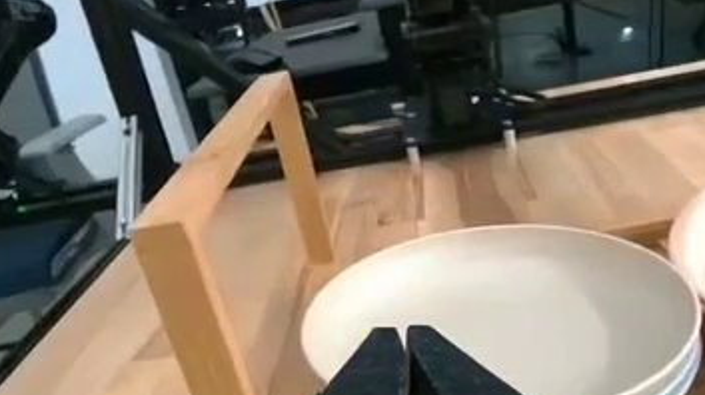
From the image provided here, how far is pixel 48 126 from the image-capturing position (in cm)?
179.7

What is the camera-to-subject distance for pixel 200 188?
23.4cm

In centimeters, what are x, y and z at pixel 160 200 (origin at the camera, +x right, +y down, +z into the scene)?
(-7.0, 0.1, 23.5)

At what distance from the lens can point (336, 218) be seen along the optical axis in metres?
0.624

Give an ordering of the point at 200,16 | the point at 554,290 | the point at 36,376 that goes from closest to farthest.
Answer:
the point at 554,290, the point at 36,376, the point at 200,16

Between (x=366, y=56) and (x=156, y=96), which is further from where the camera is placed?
(x=366, y=56)

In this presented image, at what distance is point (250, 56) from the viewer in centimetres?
113.4

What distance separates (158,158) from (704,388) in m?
0.632

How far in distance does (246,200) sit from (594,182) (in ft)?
1.204

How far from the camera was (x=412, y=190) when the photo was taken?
25.68 inches

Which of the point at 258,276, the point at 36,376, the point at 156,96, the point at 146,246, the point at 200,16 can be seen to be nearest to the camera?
the point at 146,246

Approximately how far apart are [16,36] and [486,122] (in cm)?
63.2

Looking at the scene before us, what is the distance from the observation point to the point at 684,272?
13.94 inches

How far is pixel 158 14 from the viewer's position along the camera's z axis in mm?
747

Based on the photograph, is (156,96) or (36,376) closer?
(36,376)

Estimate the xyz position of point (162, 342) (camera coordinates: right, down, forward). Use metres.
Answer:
(-0.139, 0.106, 0.466)

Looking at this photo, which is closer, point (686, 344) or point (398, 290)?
point (686, 344)

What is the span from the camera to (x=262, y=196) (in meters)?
0.735

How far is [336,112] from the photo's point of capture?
3.386 ft

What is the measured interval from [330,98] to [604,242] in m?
0.776

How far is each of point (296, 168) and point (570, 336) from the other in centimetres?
20.6

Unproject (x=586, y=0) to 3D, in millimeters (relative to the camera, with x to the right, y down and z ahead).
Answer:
(370, -310, 1052)

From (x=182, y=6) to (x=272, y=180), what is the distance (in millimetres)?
2962
